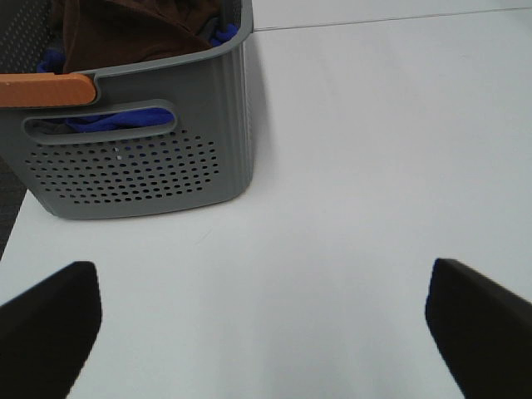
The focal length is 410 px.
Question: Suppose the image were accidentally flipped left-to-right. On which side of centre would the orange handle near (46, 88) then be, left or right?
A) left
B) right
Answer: B) right

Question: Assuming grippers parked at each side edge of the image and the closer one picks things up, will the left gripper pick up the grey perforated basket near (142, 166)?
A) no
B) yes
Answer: B) yes

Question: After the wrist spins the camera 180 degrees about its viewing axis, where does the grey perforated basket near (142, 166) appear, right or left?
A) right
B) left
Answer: A) right

